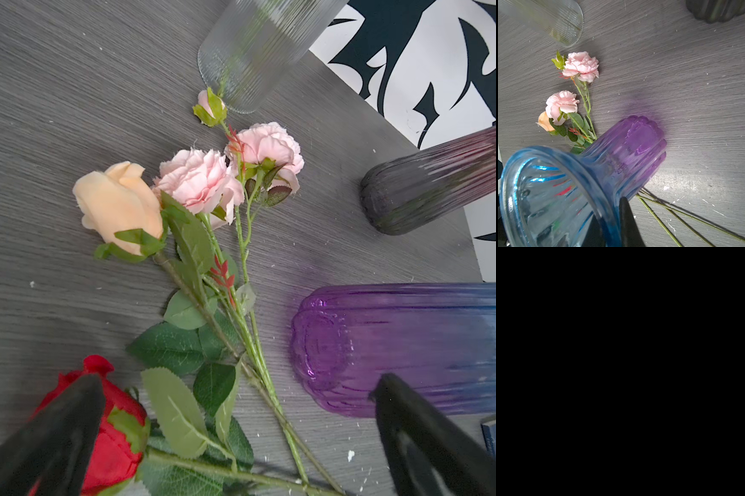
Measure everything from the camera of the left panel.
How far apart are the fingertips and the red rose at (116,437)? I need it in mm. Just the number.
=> 82
